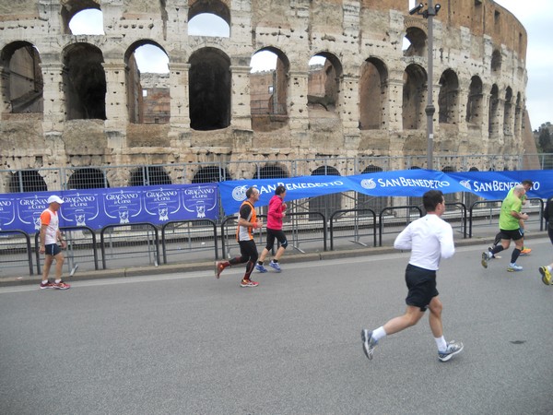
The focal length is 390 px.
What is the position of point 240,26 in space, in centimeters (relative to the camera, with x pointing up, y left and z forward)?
(780, 157, 1688)

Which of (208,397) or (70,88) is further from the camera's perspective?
(70,88)

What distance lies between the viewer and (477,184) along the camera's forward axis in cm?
1247

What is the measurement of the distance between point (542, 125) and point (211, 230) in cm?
7571

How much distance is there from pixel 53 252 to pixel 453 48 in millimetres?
21850

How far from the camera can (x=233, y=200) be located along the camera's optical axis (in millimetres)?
10789

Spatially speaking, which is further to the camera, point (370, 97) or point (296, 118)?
point (370, 97)

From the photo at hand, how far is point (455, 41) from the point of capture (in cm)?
2155

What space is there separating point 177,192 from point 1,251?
578cm

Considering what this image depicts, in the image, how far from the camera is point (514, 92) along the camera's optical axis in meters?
26.9

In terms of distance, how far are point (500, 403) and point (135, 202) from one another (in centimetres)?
924

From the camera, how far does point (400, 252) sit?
10.8 meters

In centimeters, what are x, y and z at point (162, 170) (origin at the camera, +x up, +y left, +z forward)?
(156, 476, 1639)

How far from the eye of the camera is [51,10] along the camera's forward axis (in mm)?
15719

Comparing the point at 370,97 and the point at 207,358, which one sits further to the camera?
the point at 370,97

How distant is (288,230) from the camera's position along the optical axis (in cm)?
1268

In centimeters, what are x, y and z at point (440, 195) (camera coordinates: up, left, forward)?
(14, -184, 439)

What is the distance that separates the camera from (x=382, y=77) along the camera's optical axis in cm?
1994

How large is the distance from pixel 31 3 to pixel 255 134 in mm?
10297

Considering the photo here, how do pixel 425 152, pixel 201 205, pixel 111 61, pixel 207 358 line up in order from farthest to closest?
pixel 425 152 > pixel 111 61 > pixel 201 205 > pixel 207 358

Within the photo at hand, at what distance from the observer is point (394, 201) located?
19.3 meters

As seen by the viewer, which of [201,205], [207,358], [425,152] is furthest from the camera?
[425,152]

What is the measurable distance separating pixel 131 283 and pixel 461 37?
21925mm
